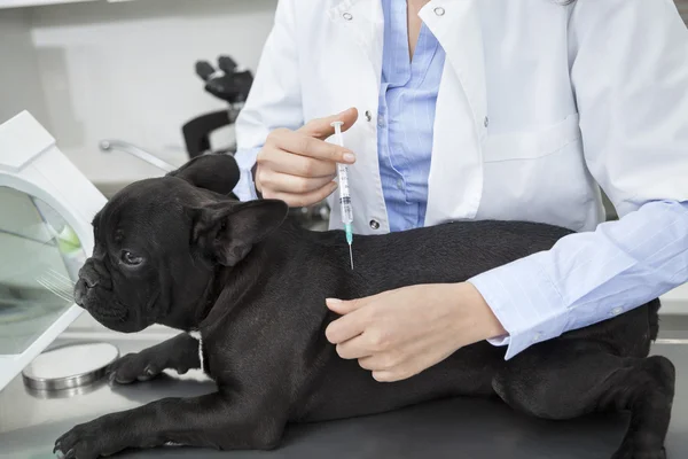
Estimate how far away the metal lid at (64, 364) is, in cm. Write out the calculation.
Opposite edges: (22, 377), (119, 355)
Real size ≈ 14.3 cm
Size in pixels = sqrt((119 - 22)^2 + (377 - 355)^2) = 99 px
Focal length ≈ 740 px
Distance = focal length * real size / size in pixels = 740 * 14.3 / 99 = 106.9 cm
